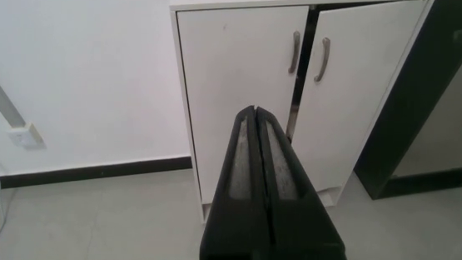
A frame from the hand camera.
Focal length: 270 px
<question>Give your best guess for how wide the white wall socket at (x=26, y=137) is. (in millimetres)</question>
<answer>83 millimetres</answer>
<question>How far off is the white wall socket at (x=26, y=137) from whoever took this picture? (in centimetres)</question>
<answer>83.9 centimetres</answer>
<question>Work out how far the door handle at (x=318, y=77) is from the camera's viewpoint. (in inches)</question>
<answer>22.0 inches</answer>
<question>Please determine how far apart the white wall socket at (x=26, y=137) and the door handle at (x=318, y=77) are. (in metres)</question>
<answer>0.871 metres</answer>
